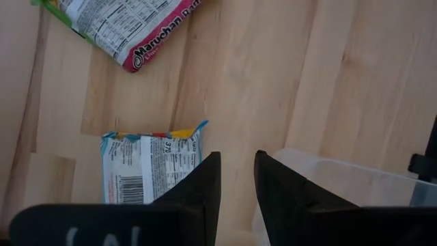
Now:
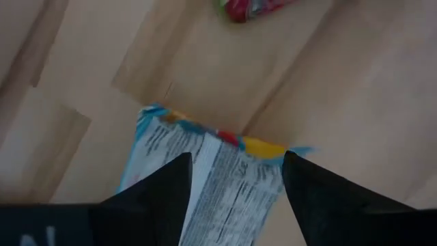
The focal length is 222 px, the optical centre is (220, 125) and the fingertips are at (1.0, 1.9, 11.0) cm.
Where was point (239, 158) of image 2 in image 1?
[164, 141]
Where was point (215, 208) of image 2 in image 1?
[164, 176]
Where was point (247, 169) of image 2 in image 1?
[171, 146]
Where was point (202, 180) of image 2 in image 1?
[149, 162]
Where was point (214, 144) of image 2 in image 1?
[147, 139]
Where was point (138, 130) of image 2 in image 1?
[101, 149]
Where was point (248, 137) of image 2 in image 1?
[174, 131]
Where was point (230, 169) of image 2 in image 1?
[161, 149]
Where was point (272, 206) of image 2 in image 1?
[195, 161]
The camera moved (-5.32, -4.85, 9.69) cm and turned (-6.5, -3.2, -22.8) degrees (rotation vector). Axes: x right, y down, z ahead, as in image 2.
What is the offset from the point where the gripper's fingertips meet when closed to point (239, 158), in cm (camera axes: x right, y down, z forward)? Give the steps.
Same point in image 1: (164, 141)
Lens distortion: small
With the camera's turn undone = (164, 141) rotated by (6.5, 3.2, 22.8) degrees = (180, 96)
Parallax in y = 96 - 158 = -62 px
Pixels from centre = 96 - 125 = -29 px
Depth = (focal length × move down - pixels from centre × move ahead) / parallax = (222 × (-4.85) - (-29) × 9.69) / (-62) = (-1076.7 - (-281.01)) / (-62) = -795.69 / (-62) = 12.8 cm
Right of the camera = (x - centre x) × depth / focal length = (239 - 220) × 12.8 / 222 = 1.1 cm
Down from the camera = (y - centre y) × depth / focal length = (158 - 125) × 12.8 / 222 = 1.9 cm
Offset = (right, down, depth) - fingertips = (1.1, 1.9, 12.8) - (1.0, 1.9, 11.0) = (0.1, 0.0, 1.8) cm
Between the fingers? no
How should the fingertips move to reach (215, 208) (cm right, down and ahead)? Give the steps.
Same point in image 1: (164, 176)
Lens distortion: small
With the camera's turn undone = (164, 176) rotated by (6.5, 3.2, 22.8) degrees = (167, 128)
Parallax in y = 128 - 208 = -80 px
Pixels from centre = 128 - 125 = 3 px
Depth = (focal length × move down - pixels from centre × move ahead) / parallax = (222 × (-4.85) - 3 × 9.69) / (-80) = (-1076.7 - 29.07) / (-80) = -1105.77 / (-80) = 13.8 cm
Right of the camera = (x - centre x) × depth / focal length = (215 - 220) × 13.8 / 222 = -0.3 cm
Down from the camera = (y - centre y) × depth / focal length = (208 - 125) × 13.8 / 222 = 5.2 cm
Offset = (right, down, depth) - fingertips = (-0.3, 5.2, 13.8) - (1.0, 1.9, 11.0) = (-1.3, 3.3, 2.8) cm
Between the fingers? no
